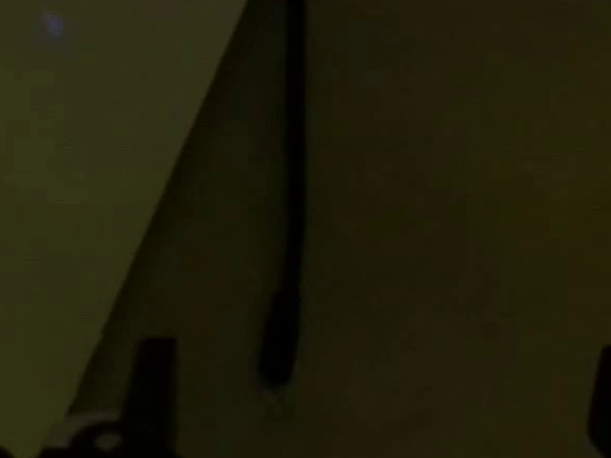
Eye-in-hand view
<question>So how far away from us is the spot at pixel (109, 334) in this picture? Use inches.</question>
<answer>6.8</answer>
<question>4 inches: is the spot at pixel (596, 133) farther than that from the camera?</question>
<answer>Yep</answer>
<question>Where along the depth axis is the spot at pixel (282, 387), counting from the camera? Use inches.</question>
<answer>7.3</answer>
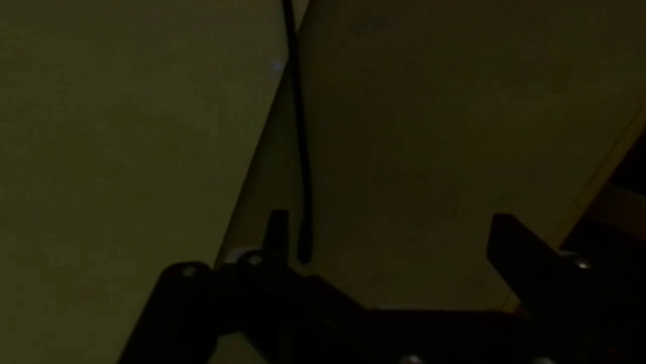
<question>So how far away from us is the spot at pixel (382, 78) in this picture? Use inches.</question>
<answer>6.5</answer>
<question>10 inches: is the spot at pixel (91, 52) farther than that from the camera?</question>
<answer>Nope</answer>
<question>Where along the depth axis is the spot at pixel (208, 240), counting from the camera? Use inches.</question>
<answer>7.3</answer>
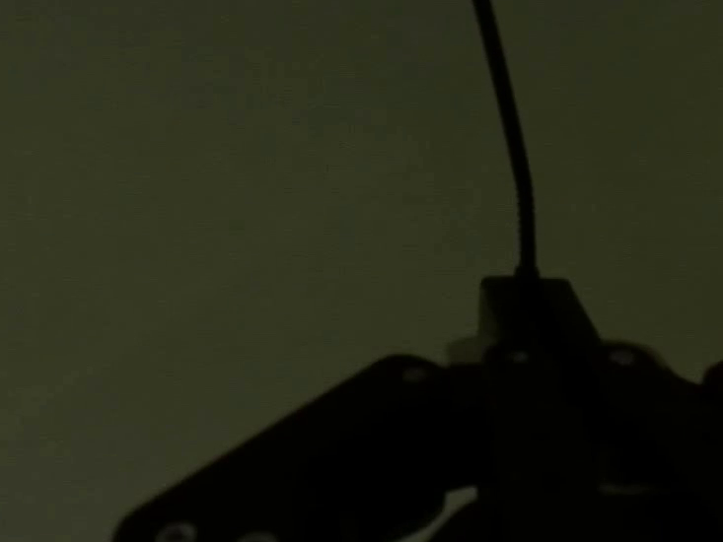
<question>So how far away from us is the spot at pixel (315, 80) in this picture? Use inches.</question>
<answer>7.3</answer>
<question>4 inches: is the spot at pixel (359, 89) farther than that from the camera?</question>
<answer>Yep</answer>
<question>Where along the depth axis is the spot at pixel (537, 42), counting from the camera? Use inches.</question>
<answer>6.7</answer>
